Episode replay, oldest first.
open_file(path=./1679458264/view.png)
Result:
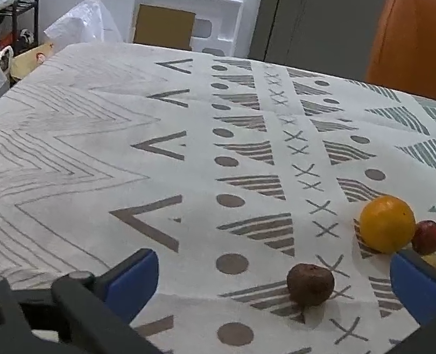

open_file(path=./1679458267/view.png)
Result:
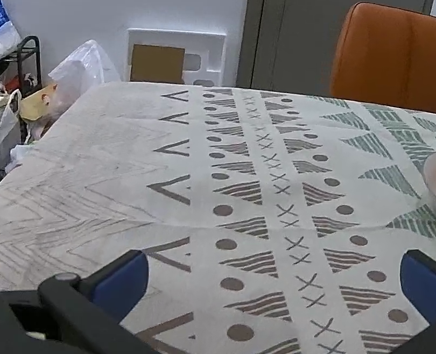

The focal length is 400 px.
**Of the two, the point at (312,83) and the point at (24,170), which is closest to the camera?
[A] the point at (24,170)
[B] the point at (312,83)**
[A] the point at (24,170)

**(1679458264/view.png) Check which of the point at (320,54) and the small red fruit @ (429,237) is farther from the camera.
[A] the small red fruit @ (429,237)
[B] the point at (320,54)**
[B] the point at (320,54)

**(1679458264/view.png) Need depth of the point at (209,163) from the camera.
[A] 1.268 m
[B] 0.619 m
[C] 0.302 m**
[C] 0.302 m

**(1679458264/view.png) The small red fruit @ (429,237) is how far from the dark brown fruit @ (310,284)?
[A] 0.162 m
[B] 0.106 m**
[B] 0.106 m

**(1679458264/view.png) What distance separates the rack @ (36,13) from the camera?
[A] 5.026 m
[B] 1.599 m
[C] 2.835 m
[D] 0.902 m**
[B] 1.599 m

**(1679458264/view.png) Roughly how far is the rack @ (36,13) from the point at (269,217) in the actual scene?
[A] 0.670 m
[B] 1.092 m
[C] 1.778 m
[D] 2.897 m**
[C] 1.778 m

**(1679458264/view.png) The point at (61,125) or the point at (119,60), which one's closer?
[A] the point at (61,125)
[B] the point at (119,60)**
[A] the point at (61,125)

